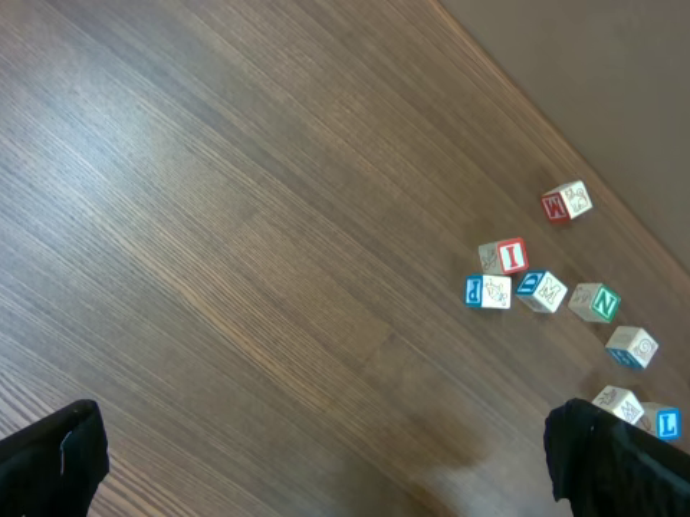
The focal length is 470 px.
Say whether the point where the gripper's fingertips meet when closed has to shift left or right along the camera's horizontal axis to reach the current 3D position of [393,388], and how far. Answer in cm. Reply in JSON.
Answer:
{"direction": "right", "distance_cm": 4.7}

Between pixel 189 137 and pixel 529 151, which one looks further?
pixel 529 151

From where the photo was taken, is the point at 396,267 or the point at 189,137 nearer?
the point at 189,137

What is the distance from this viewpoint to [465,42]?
0.481m

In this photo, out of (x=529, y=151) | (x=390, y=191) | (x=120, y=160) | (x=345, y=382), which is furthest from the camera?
(x=529, y=151)

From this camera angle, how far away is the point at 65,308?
356 mm

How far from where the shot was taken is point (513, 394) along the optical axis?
0.466 meters

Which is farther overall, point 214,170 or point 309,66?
point 309,66

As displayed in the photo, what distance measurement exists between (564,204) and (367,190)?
0.652ft

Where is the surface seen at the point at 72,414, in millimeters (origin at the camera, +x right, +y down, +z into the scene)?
(-50, 29, 84)

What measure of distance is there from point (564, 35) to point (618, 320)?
30.1cm

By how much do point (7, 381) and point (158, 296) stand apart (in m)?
0.124

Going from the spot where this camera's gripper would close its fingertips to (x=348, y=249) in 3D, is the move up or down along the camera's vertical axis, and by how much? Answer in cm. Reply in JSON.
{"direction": "up", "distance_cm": 4.2}

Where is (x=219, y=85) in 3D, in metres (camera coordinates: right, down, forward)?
(-0.110, -0.151, 0.404)

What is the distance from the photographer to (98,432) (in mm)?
93

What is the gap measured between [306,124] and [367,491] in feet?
1.101

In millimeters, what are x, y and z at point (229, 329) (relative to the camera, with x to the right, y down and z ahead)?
(-98, 60, 391)

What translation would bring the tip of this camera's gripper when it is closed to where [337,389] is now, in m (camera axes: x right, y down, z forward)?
(-0.004, 0.083, 0.319)

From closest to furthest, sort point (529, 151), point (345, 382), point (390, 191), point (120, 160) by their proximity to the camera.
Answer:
point (120, 160) < point (345, 382) < point (390, 191) < point (529, 151)

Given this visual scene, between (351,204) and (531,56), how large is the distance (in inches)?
9.17

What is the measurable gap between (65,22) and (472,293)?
421 mm

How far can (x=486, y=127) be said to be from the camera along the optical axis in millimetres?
481

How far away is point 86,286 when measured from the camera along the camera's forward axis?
36.1cm

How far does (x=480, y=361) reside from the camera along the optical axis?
0.458m

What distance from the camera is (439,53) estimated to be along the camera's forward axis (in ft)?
1.544

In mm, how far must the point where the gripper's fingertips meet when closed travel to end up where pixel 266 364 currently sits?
315

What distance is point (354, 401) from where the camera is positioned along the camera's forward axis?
0.418 meters
